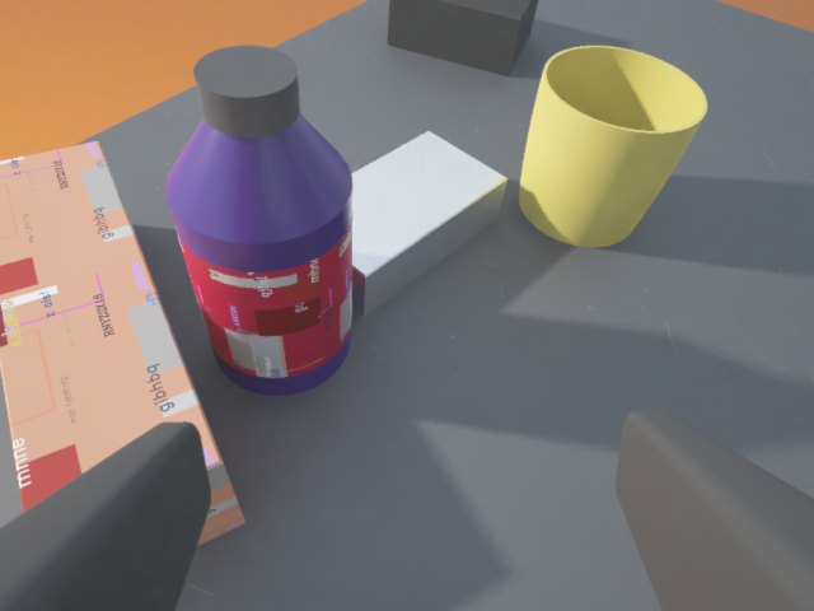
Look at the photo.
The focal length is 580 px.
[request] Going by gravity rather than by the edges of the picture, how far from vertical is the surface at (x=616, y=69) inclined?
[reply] 1°
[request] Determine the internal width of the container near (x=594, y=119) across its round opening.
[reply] 3 inches
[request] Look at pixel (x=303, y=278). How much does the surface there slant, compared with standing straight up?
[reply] 0°
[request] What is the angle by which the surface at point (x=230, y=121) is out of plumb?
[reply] 0°
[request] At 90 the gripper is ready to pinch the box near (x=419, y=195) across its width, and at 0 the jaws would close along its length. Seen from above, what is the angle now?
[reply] 46°
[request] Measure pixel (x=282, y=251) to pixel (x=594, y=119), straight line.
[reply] 7 inches
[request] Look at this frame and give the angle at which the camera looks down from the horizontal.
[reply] 50°
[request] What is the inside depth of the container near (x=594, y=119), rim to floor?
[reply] 3 inches
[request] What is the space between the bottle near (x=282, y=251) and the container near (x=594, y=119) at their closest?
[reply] 5 inches
